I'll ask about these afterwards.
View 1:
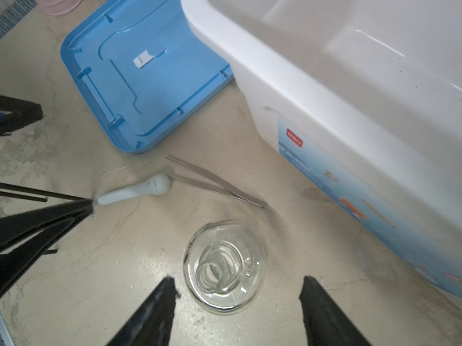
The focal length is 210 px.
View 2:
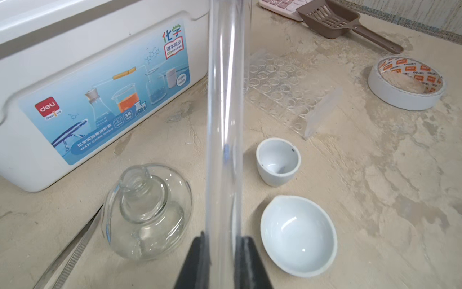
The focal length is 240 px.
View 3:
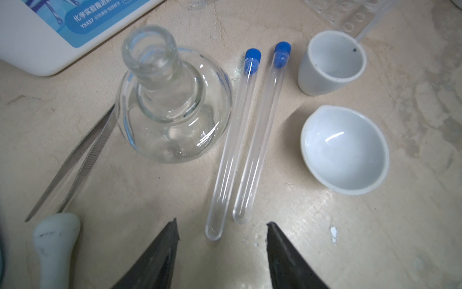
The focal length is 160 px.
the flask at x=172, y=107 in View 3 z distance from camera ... 90 millimeters
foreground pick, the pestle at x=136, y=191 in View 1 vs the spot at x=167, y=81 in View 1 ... The pestle at x=136, y=191 in View 1
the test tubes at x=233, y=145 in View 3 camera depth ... 148 millimeters
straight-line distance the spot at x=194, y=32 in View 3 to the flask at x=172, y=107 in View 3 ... 128 millimeters
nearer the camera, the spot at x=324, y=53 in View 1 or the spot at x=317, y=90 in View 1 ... The spot at x=317, y=90 in View 1
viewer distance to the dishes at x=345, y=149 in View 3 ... 136 millimeters
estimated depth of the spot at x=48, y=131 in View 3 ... 152 millimeters
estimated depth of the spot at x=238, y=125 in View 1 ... 276 millimeters
